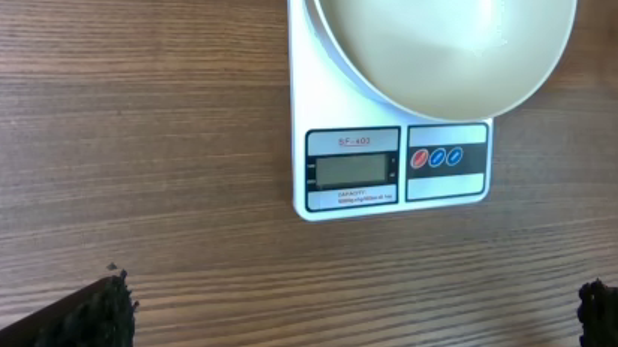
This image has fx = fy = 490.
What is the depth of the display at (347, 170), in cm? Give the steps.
Real span: about 5.0 cm
Endpoints: (315, 173), (387, 168)
Span in pixels = sqrt((387 - 315)^2 + (173 - 168)^2) = 72 px
Distance = focal length * real span / span in pixels = 490 * 5.0 / 72 = 34.0 cm
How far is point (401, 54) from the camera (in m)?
0.310
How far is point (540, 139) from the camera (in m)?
0.410
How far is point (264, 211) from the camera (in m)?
0.326
